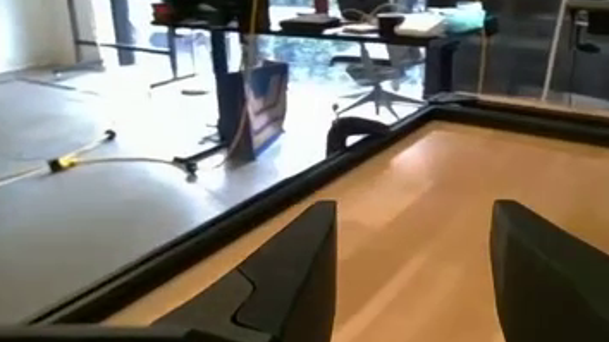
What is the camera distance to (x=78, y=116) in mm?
4200

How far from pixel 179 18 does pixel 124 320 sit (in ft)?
7.927

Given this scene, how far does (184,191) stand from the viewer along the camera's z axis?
9.566ft

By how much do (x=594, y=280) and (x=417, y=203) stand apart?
1.639 feet

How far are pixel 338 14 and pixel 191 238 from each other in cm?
251.1

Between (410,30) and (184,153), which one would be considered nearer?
(410,30)

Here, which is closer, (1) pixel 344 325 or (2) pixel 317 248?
(2) pixel 317 248

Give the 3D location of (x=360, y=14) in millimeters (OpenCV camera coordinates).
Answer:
(274, -760, 2652)

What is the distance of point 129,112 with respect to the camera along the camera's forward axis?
4.195 metres

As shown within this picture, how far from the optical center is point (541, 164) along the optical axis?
0.644m

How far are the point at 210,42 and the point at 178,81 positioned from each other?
1291 millimetres

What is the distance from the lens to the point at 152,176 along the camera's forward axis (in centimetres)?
313.7

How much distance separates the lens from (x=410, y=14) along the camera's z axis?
7.815ft

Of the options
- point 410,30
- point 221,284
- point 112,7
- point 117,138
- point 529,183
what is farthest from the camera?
point 112,7

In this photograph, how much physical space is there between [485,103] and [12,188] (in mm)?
2862

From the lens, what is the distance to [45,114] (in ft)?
14.023

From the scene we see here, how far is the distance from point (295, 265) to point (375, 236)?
43.8 centimetres

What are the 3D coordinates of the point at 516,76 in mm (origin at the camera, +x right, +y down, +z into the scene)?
(1308, -580, 3302)

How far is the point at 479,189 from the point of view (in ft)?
1.924

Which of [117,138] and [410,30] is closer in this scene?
[410,30]

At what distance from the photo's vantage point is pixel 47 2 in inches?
192.82

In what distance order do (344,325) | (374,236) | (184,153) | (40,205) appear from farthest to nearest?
1. (184,153)
2. (40,205)
3. (374,236)
4. (344,325)

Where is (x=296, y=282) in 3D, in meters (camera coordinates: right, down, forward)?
(-0.001, 0.014, 0.072)
